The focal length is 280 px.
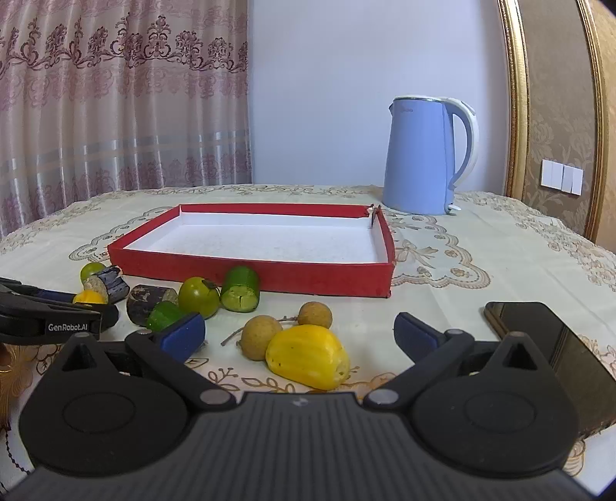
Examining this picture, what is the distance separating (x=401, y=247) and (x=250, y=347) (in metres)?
0.252

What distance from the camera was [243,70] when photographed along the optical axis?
4.326ft

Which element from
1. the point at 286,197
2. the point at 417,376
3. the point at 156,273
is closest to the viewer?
the point at 417,376

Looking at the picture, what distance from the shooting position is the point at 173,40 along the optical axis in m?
0.933

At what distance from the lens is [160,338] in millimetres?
92

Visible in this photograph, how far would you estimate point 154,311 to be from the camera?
0.180 meters

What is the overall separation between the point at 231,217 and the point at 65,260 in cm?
28.1

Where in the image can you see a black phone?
[546,347]

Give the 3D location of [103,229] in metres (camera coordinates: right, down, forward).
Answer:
(-0.372, -0.028, 0.455)

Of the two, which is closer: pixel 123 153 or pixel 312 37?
pixel 123 153

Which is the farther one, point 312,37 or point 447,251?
point 312,37

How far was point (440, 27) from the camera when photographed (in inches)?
31.22

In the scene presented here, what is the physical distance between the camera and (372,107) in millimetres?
1115

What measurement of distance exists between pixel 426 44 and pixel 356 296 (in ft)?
3.728

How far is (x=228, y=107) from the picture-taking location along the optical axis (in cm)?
134.5

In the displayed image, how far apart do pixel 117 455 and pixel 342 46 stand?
1.412 meters

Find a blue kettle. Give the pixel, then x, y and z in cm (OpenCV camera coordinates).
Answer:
(427, 154), at (24.1, -16.9, 48.6)

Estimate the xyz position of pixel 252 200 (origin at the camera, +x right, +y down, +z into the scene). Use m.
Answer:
(-0.099, -0.092, 0.603)

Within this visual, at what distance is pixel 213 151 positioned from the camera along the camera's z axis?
4.435 ft
